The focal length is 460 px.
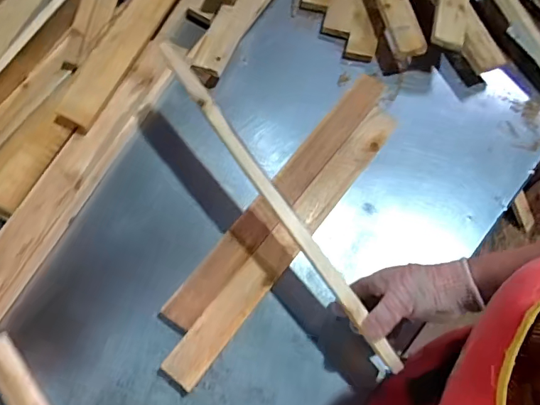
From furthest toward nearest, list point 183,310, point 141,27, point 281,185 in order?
1. point 141,27
2. point 281,185
3. point 183,310

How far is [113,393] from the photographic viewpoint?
1.949 feet

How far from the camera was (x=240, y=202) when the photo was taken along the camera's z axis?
2.306ft

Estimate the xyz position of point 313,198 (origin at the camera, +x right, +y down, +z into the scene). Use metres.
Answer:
(0.067, -0.006, 0.695)

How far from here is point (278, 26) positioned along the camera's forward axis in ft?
2.704

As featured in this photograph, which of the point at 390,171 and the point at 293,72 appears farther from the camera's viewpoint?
the point at 293,72

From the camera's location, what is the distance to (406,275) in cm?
52.6

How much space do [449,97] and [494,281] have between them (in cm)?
41.0

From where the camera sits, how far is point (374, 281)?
57.2 centimetres

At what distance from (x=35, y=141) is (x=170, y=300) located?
30.6 centimetres

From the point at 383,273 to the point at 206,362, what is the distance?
0.254 metres

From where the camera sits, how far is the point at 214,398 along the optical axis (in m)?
0.581

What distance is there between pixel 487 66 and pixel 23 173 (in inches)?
30.23

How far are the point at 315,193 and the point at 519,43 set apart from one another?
51.2cm

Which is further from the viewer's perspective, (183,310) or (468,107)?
(468,107)

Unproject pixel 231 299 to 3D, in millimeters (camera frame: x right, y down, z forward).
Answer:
(-52, 132, 623)

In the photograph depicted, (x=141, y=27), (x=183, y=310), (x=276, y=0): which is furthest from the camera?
(x=276, y=0)

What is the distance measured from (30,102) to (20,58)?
0.070m

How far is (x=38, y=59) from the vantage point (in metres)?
0.748

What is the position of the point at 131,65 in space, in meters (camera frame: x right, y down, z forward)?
(-0.226, -0.224, 0.749)

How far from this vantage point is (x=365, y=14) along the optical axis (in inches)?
33.45

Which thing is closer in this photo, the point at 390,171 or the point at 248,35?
the point at 390,171

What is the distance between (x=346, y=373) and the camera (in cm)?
60.5
